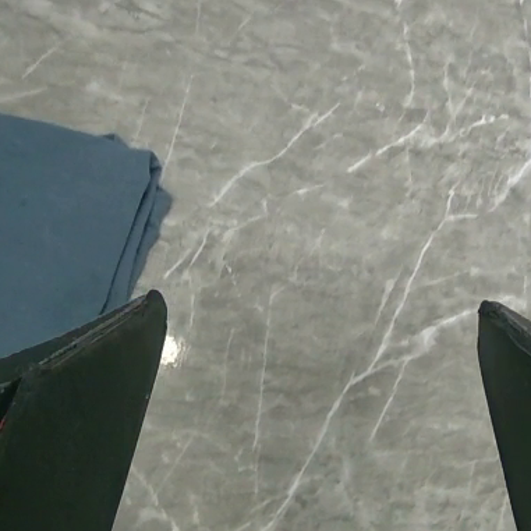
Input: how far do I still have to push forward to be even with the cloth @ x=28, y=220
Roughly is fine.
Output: approx. 4in
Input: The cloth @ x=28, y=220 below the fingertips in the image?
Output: no
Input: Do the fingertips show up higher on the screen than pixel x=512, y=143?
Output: no
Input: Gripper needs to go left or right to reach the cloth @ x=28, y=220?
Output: left
